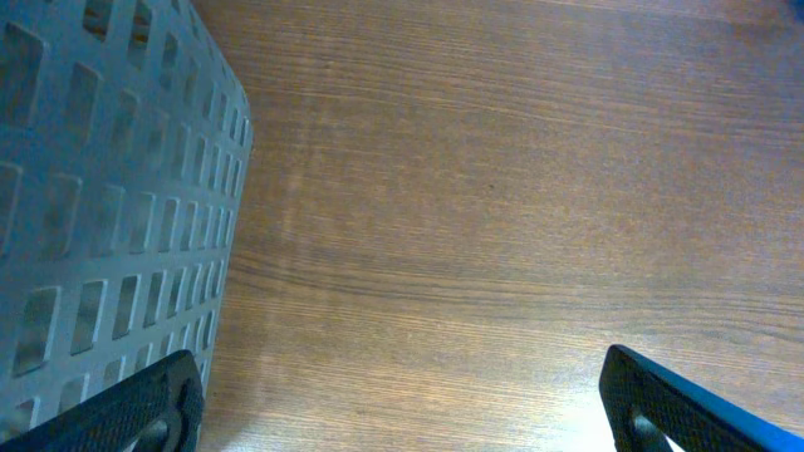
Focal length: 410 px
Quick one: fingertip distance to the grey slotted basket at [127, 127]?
165 mm
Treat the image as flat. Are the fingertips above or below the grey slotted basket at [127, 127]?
below
